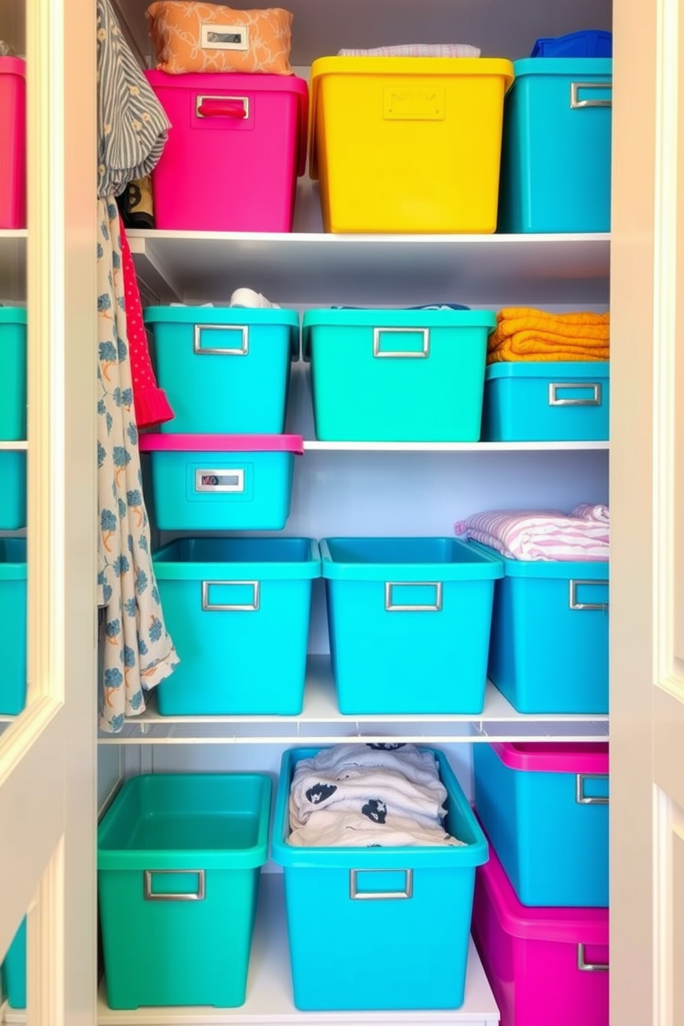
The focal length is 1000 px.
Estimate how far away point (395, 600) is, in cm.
154.5
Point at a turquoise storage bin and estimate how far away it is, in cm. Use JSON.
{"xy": [378, 912], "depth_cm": 152.4}
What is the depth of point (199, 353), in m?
1.55
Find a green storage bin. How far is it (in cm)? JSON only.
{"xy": [181, 887], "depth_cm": 153.4}
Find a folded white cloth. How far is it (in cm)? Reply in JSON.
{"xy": [368, 798], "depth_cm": 168.4}
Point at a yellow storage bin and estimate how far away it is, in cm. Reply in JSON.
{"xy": [408, 142], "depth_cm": 151.0}
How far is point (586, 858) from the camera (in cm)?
156.1
